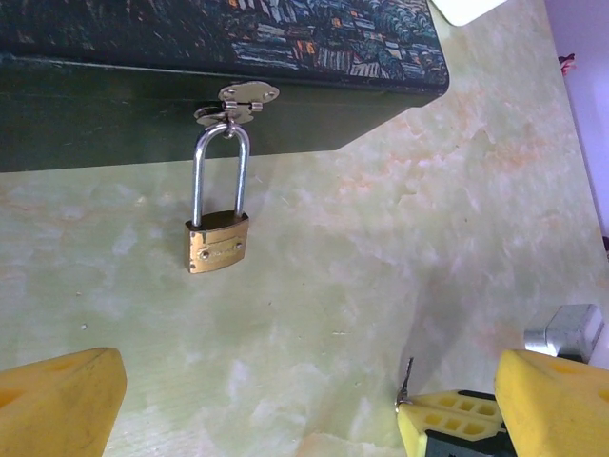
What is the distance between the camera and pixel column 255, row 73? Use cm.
12 cm
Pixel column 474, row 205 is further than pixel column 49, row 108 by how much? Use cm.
24 cm
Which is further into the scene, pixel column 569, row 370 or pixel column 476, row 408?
Pixel column 476, row 408
